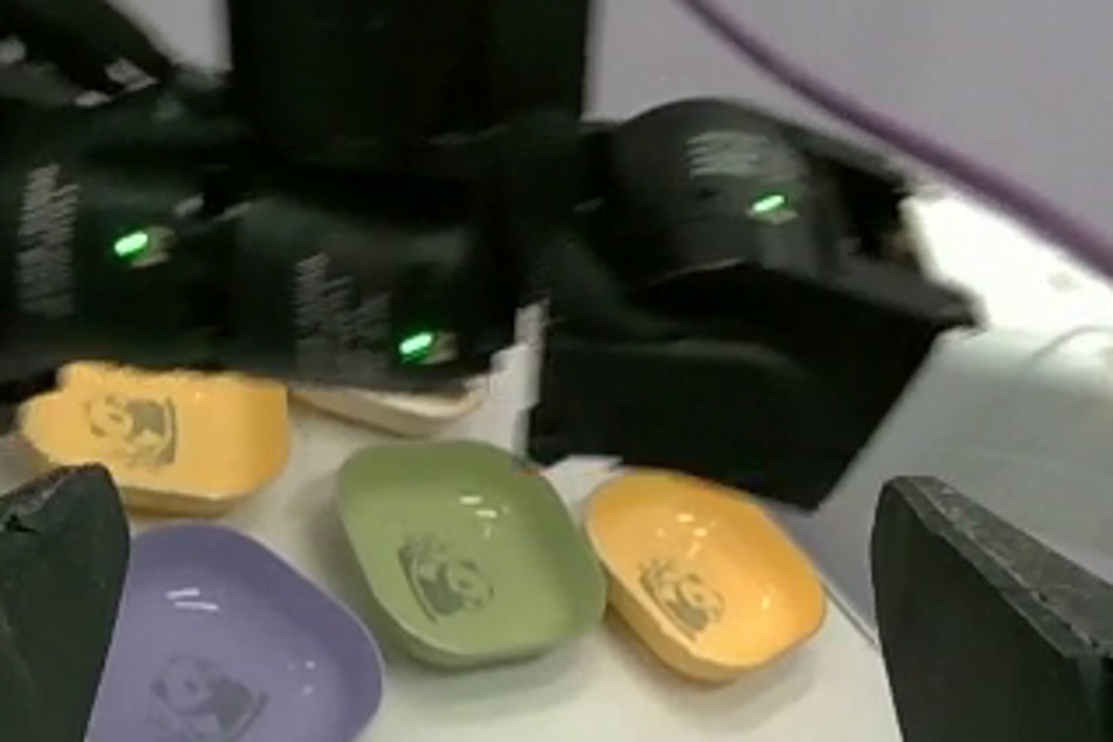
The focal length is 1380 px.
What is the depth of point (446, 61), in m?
0.24
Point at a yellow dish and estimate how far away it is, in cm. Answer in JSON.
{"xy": [159, 428], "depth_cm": 74.4}
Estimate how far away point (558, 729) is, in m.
0.72
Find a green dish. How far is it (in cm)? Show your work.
Location: (463, 547)
Edge pixels: (359, 569), (584, 530)
Apparent size = sqrt((584 - 359)^2 + (569 - 530)^2) = 228 px
Real size: about 13.1 cm
Depth = focal length * real size / apparent size = 1380 * 13.1 / 228 = 79.3 cm
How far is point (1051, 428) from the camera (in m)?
0.29
